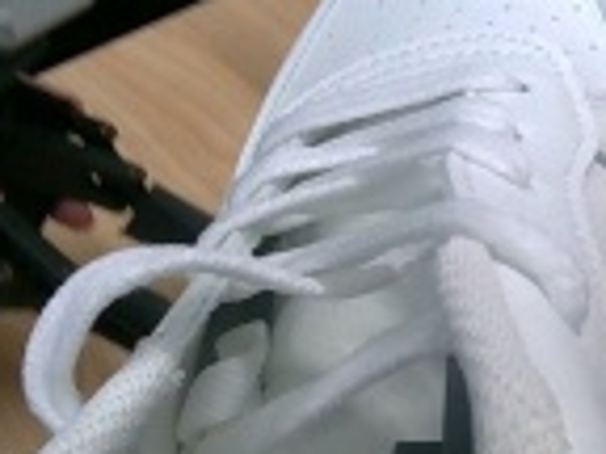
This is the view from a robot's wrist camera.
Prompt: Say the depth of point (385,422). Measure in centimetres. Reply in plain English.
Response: Point (385,422) sits 10.9 centimetres from the camera.

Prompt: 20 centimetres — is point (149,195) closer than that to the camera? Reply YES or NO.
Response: NO

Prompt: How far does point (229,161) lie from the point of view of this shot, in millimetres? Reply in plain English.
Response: The range from the camera to point (229,161) is 475 millimetres.

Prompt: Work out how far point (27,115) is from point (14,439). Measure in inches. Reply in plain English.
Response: Between point (27,115) and point (14,439), the distance is 4.9 inches.

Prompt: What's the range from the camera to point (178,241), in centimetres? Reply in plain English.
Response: The range from the camera to point (178,241) is 37.0 centimetres.

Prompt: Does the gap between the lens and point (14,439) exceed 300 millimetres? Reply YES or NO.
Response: YES

